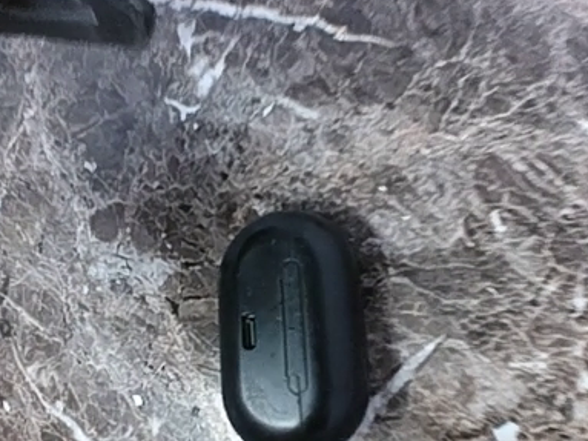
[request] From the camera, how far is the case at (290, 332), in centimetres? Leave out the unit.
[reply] 12.6
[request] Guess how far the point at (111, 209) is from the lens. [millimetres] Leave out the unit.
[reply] 191
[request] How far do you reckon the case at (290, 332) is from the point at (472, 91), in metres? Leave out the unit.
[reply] 0.091
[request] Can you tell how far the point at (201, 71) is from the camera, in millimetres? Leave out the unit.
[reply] 195
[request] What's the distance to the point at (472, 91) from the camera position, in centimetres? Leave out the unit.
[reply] 15.2
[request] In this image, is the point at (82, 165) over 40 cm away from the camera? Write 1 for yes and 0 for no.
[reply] 0
